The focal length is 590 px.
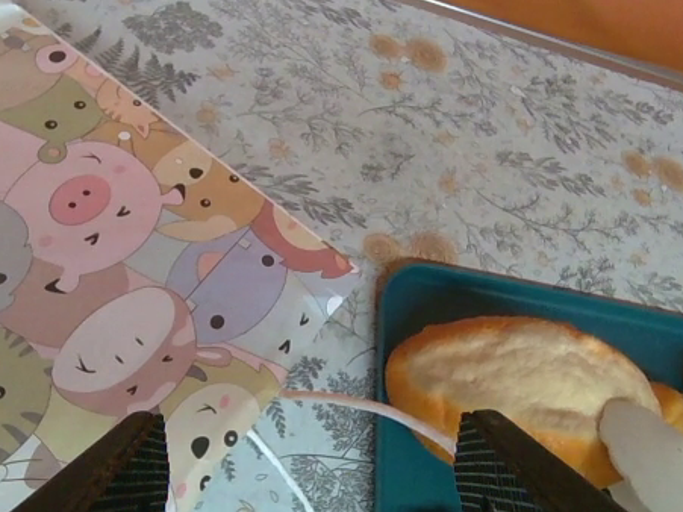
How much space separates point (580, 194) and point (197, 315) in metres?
0.395

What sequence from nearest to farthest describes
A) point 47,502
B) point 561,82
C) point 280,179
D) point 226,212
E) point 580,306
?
point 47,502, point 226,212, point 280,179, point 580,306, point 561,82

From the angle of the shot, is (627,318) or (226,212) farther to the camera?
(627,318)

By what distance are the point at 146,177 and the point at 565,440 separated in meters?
0.240

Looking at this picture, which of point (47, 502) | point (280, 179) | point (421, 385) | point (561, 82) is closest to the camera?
point (47, 502)

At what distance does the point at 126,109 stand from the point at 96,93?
0.016m

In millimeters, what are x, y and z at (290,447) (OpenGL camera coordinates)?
(-30, -109, -341)

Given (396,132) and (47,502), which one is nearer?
(47,502)

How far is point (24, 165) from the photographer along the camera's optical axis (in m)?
0.239

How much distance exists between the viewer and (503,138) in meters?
0.516

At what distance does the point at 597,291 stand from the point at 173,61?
1.218ft

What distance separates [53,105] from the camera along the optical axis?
0.838 feet

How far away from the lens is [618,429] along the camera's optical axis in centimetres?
29.7

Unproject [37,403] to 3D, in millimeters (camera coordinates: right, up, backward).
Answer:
(-106, -51, -200)

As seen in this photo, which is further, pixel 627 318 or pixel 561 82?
pixel 561 82

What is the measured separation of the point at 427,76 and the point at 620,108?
0.692 ft

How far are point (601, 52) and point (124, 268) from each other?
0.584 m

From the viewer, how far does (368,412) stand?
0.366 metres

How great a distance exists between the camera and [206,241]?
247mm

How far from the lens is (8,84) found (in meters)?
0.255

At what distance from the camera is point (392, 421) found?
36.4 centimetres

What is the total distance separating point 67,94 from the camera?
0.852 feet

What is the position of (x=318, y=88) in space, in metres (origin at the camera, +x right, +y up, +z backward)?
(-0.019, 0.134, -0.469)
